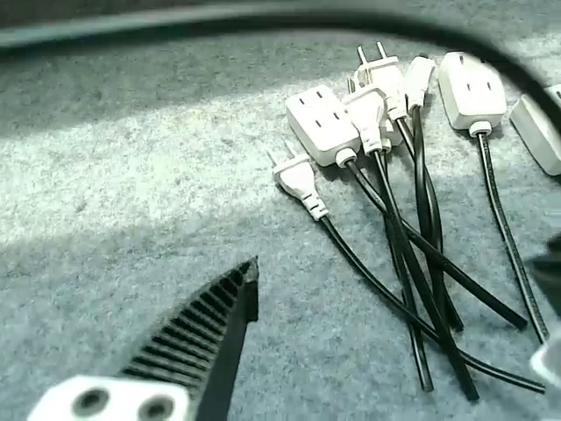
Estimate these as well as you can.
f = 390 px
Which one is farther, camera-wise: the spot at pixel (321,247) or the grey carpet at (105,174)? The grey carpet at (105,174) sits farther back.
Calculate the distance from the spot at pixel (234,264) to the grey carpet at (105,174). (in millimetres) 106 mm
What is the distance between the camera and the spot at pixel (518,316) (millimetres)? I'd say 187 mm.
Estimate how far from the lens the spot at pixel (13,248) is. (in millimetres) It's 231 mm away.
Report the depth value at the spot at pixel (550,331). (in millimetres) Looks like 188 mm.
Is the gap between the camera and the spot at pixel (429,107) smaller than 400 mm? Yep.
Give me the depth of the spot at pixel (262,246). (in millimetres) It's roughly 219 mm from the lens.
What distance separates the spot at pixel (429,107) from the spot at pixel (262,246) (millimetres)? roughly 141 mm
